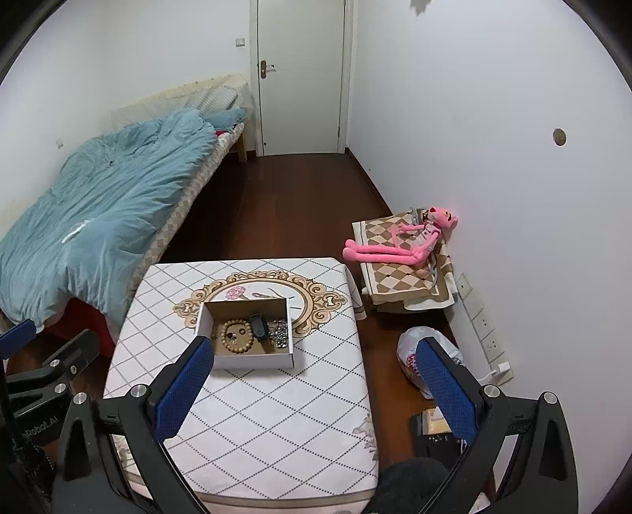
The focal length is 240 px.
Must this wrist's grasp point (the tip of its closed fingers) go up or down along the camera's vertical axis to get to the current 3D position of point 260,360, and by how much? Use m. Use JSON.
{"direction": "down", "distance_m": 0.125}

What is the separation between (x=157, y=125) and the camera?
1430mm

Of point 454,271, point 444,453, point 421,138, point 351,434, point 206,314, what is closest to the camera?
point 351,434

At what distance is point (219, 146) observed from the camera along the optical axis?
135.6 centimetres

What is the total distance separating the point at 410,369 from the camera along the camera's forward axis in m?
0.729

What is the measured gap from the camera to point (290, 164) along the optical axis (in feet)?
7.233

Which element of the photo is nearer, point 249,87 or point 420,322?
point 420,322

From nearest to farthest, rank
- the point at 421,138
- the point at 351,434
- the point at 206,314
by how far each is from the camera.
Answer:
the point at 351,434 < the point at 206,314 < the point at 421,138

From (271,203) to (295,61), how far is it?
4.765ft

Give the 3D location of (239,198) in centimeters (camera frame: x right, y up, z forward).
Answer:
(-57.1, 53.5, 174.5)

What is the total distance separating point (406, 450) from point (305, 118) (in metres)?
2.629

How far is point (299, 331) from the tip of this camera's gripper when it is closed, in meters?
0.383

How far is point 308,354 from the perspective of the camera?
0.463m

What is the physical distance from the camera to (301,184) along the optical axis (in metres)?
1.899

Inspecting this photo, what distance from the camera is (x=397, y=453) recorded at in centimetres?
63.3

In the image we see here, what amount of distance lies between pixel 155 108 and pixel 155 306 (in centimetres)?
228.4

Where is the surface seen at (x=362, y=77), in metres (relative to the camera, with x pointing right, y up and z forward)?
(0.404, 1.605, 1.549)

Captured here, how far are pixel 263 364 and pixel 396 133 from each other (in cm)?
139.5

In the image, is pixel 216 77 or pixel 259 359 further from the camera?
pixel 216 77

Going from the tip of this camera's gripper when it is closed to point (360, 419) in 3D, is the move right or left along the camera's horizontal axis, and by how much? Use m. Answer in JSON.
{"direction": "right", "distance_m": 0.082}

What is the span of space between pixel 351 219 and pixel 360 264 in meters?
0.657

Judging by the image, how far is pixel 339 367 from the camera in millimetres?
444

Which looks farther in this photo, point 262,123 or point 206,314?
point 262,123

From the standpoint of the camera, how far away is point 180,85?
5.176ft

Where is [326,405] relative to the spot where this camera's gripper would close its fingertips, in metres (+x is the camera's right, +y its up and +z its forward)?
(0.021, -0.209, 0.261)

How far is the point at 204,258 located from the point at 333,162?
161.3 cm

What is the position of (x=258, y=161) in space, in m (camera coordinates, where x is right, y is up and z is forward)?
(-0.566, 1.103, 2.282)
